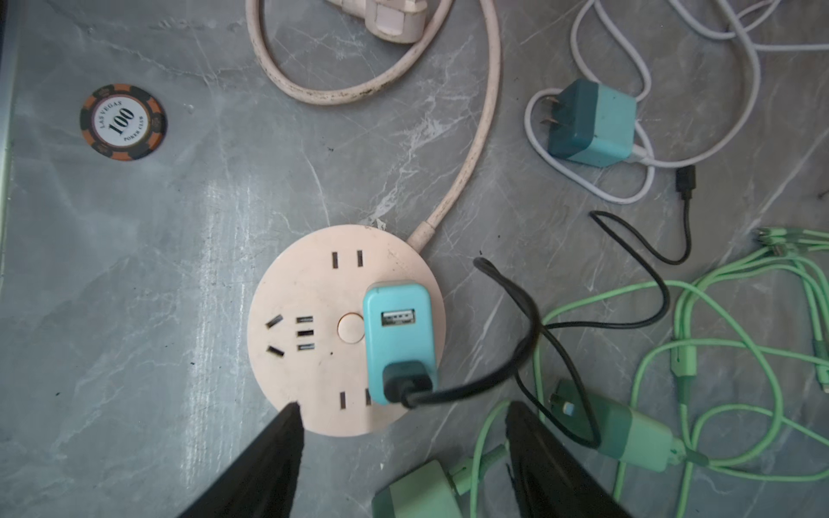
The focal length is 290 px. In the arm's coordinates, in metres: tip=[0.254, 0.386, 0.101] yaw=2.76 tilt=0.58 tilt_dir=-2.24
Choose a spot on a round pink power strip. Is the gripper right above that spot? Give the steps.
Round pink power strip: pixel (306, 342)
Where the gripper would land: (381, 353)
Gap right in the image ≈ -0.040 m
Gap up in the image ≈ 0.013 m
Image right, in the arm's axes = (cos(yaw), sin(yaw)) = (cos(2.76), sin(2.76)) = (-0.928, 0.372)
Image up, in the arm's axes = (-sin(yaw), cos(yaw)) = (-0.372, -0.928)
Move = gap right × image right + gap up × image up = -0.040 × (-0.928, 0.372) + 0.013 × (-0.372, -0.928) = (0.032, -0.027) m
New position = tip + move = (0.254, 0.386) + (0.032, -0.027) = (0.286, 0.359) m
Distance to move = √(0.032² + (-0.027)²) = 0.042 m
Lined up (within 0.02 m)? 0.042 ≥ 0.02, so no
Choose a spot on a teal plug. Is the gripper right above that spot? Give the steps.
Teal plug: pixel (594, 112)
Where the gripper would land: (381, 353)
Gap right in the image ≈ 0.128 m
Gap up in the image ≈ 0.141 m
Image right, in the arm's axes = (cos(yaw), sin(yaw)) = (cos(2.76), sin(2.76)) = (-0.928, 0.372)
Image up, in the arm's axes = (-sin(yaw), cos(yaw)) = (-0.372, -0.928)
Move = gap right × image right + gap up × image up = 0.128 × (-0.928, 0.372) + 0.141 × (-0.372, -0.928) = (-0.171, -0.083) m
New position = tip + move = (0.254, 0.386) + (-0.171, -0.083) = (0.083, 0.303) m
Distance to move = √((-0.171)² + (-0.083)²) = 0.190 m
Lined up (within 0.02 m)? 0.190 ≥ 0.02, so no
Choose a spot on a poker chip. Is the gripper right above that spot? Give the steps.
Poker chip: pixel (122, 114)
Where the gripper would land: (381, 353)
Gap right in the image ≈ -0.145 m
Gap up in the image ≈ 0.126 m
Image right, in the arm's axes = (cos(yaw), sin(yaw)) = (cos(2.76), sin(2.76)) = (-0.928, 0.372)
Image up, in the arm's axes = (-sin(yaw), cos(yaw)) = (-0.372, -0.928)
Move = gap right × image right + gap up × image up = -0.145 × (-0.928, 0.372) + 0.126 × (-0.372, -0.928) = (0.088, -0.171) m
New position = tip + move = (0.254, 0.386) + (0.088, -0.171) = (0.342, 0.215) m
Distance to move = √(0.088² + (-0.171)²) = 0.192 m
Lined up (within 0.02 m)? 0.192 ≥ 0.02, so no
